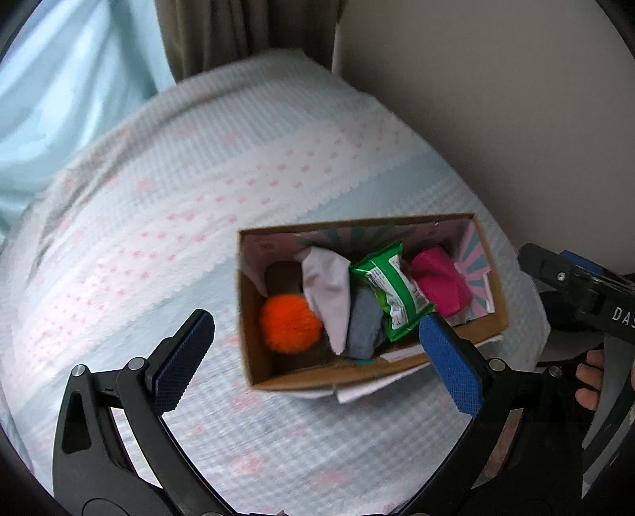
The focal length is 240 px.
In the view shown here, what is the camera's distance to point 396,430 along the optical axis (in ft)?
0.840

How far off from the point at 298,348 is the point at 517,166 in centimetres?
58.5

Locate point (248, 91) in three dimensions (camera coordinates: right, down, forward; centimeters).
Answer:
(-17.1, -38.6, 49.6)

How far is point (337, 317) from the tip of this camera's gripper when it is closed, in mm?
125

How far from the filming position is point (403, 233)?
29.5 centimetres

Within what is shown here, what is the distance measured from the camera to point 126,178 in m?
0.392

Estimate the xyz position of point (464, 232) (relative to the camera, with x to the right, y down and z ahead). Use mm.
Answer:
(214, -23, 311)

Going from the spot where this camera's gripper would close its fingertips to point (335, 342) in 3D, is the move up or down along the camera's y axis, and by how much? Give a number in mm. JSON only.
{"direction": "down", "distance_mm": 65}

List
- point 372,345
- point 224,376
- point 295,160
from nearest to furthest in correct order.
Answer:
point 372,345, point 224,376, point 295,160

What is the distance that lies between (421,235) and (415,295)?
0.310 feet

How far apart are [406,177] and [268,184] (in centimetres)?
25.4

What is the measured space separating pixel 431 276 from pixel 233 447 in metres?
0.359

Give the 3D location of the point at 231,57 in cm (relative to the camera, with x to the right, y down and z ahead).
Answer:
(-25.9, -57.3, 53.6)

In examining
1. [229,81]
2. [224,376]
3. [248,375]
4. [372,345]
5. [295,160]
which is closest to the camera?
[248,375]

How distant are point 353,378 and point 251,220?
0.891 feet

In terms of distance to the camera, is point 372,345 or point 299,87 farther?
point 299,87

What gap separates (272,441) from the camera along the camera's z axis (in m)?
0.247

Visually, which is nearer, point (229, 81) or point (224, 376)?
point (224, 376)

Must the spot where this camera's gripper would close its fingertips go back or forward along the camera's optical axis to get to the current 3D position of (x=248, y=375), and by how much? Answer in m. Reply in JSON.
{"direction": "forward", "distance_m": 0.075}

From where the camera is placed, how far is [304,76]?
0.539m

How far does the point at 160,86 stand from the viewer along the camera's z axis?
57.8 centimetres

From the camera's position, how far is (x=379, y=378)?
220 millimetres

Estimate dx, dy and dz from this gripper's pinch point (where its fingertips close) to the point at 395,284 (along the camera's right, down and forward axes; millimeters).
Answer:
(83, 4, 119)

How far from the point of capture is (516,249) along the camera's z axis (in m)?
0.504

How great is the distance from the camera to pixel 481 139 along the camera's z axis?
0.455 metres

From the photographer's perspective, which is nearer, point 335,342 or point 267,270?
point 335,342

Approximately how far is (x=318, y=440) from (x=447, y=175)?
53.2 cm
